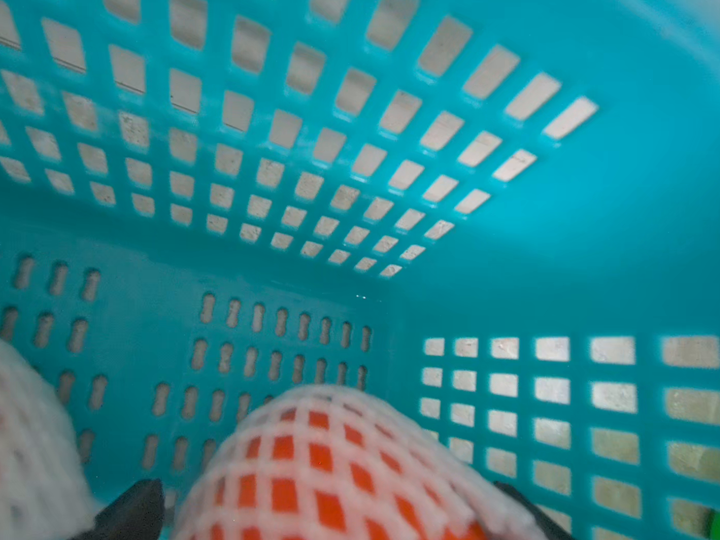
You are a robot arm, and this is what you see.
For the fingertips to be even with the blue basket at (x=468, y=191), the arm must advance 3.1 centimetres.
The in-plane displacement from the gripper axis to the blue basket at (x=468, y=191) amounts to 3.8 centimetres right and 6.9 centimetres up.
